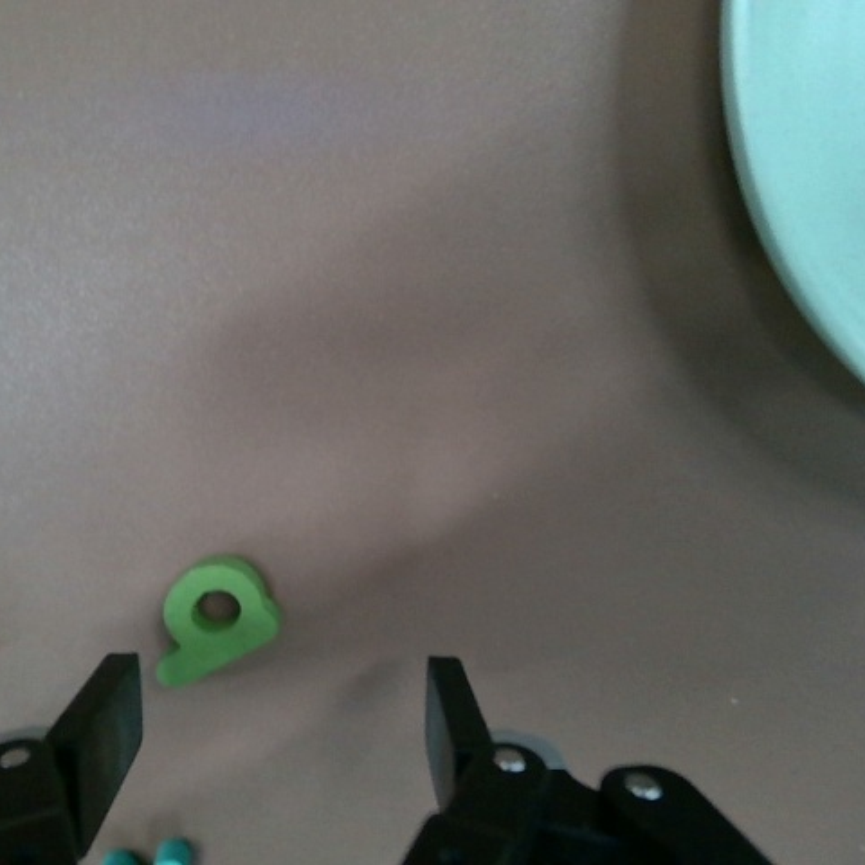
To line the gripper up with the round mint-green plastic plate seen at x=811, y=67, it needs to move 11.3 cm to the right.
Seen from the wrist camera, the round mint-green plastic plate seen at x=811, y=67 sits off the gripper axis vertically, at 13.9 cm up.
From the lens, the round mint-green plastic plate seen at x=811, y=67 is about 14.7 cm away.
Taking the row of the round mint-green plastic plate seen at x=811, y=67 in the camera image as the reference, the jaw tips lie below it.
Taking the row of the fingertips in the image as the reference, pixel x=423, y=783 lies below it.
